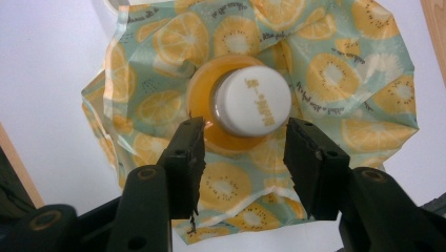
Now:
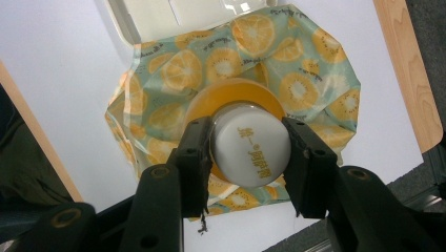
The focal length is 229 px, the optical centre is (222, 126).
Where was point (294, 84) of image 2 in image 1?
[326, 67]
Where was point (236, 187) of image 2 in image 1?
[250, 201]
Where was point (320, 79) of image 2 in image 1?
[361, 61]
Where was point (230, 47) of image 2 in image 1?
[247, 16]
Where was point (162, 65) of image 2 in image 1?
[156, 31]
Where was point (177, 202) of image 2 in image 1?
on the gripper
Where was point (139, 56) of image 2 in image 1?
[125, 20]
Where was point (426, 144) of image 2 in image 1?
out of view
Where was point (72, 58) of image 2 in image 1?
[43, 31]
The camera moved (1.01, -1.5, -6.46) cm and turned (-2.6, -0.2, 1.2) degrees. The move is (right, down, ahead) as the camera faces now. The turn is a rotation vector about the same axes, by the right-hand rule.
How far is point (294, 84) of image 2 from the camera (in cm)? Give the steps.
Match in image 1: (326, 67)
Lens distortion: small
With the camera's turn undone = (326, 67) rotated by (2.6, 0.2, -1.2) degrees = (327, 53)
Parallax in x = 327 - 294 = 33 px
Pixels from centre = 327 - 222 = 105 px
Depth = (focal length * move right - pixels from centre * move ahead) / parallax = (229 * 1.01 - 105 * (-6.46)) / 33 = (231.29 - (-678.3)) / 33 = 909.59 / 33 = 27.6 cm
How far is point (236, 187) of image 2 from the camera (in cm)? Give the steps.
Match in image 1: (250, 201)
Lens distortion: small
With the camera's turn undone = (250, 201) rotated by (2.6, 0.2, -1.2) degrees = (252, 189)
Parallax in x = 252 - 236 = 16 px
Pixels from centre = 252 - 222 = 30 px
Depth = (focal length * move right - pixels from centre * move ahead) / parallax = (229 * 1.01 - 30 * (-6.46)) / 16 = (231.29 - (-193.8)) / 16 = 425.09 / 16 = 26.6 cm
